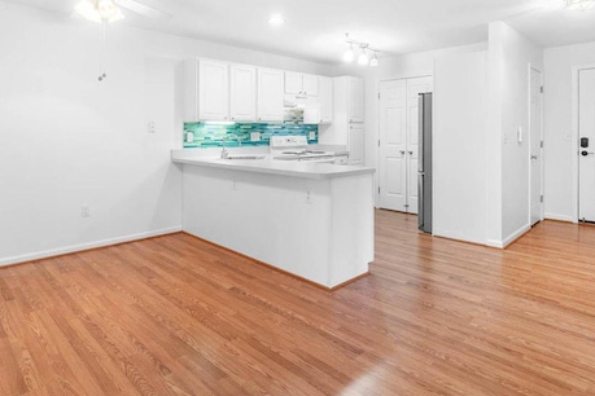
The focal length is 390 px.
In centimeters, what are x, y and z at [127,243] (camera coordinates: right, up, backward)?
(-197, -53, -438)

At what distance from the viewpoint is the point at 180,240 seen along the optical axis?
15.1 feet

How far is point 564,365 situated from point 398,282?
1.28 m

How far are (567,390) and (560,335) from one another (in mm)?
613

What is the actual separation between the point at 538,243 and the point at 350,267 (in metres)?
2.63

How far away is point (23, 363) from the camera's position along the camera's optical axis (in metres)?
2.07

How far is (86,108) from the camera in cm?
393

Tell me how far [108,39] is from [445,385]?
4330 mm

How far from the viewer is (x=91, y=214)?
411 centimetres

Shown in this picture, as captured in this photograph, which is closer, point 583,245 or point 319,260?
point 319,260

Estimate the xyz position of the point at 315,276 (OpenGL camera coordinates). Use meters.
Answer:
(0.14, -0.64, -3.26)

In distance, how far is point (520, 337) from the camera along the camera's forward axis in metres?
2.53

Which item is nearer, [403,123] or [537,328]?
[537,328]

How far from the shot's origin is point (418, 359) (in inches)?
88.8

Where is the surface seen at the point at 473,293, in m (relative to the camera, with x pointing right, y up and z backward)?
(1.35, -0.73, -3.19)

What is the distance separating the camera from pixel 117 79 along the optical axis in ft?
13.6

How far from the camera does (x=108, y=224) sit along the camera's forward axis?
426 centimetres

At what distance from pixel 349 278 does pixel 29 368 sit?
230 cm

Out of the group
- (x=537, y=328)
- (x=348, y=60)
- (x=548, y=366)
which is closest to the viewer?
(x=548, y=366)

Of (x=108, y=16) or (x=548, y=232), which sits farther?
(x=548, y=232)

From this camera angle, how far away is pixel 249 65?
5254mm

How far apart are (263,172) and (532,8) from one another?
3071mm

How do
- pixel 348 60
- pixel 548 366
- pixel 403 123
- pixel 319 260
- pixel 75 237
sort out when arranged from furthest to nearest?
pixel 403 123 → pixel 348 60 → pixel 75 237 → pixel 319 260 → pixel 548 366
